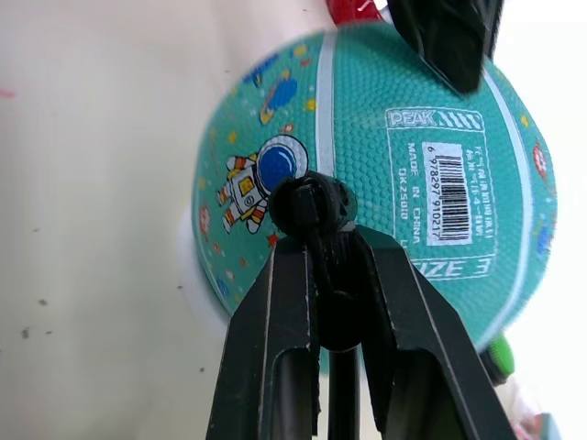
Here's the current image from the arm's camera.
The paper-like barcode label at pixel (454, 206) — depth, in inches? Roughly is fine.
It's about 4 in away.
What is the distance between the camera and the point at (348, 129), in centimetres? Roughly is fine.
About 11 cm from the camera.
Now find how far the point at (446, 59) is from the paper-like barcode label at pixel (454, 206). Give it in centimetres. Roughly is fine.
The distance is about 5 cm.
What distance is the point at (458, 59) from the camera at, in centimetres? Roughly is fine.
Roughly 12 cm from the viewpoint.
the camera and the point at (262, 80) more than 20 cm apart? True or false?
false
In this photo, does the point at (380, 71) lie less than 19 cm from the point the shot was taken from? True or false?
true
